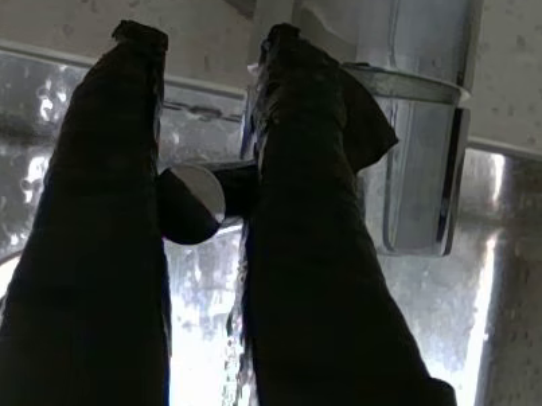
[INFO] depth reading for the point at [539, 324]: 0.459 metres
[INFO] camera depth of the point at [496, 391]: 0.481 metres
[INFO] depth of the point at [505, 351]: 0.477 metres
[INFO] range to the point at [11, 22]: 0.227 metres
